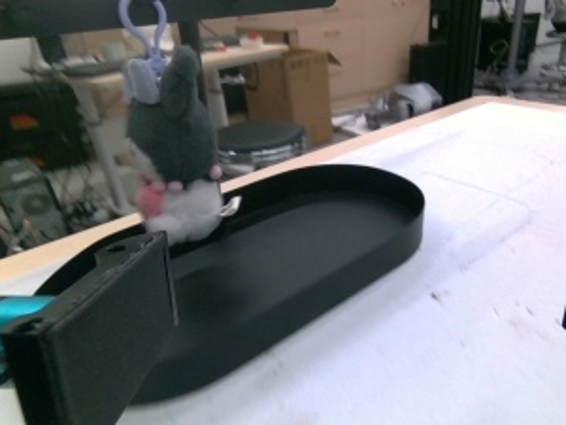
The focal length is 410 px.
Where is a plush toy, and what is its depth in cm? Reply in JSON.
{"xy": [168, 129], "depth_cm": 25.8}
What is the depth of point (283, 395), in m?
0.208
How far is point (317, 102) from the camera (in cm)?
231.7
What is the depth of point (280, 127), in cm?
133.5
